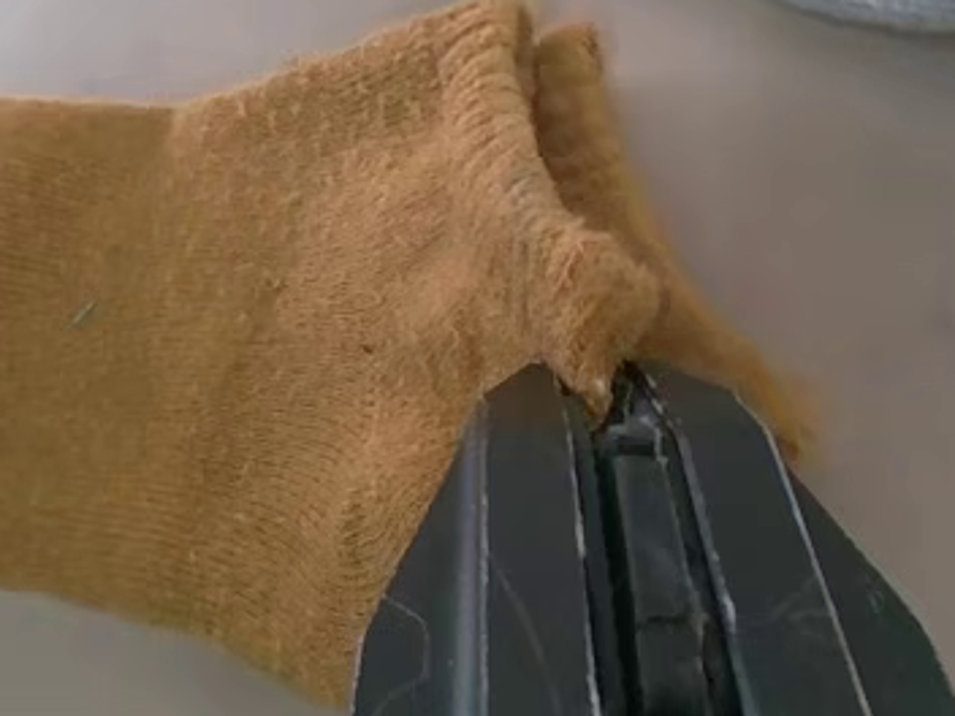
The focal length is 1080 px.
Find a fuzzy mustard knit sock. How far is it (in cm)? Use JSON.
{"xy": [137, 362], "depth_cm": 14.0}
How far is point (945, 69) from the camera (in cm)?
13.9
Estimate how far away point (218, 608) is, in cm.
12.8
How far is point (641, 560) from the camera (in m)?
0.067
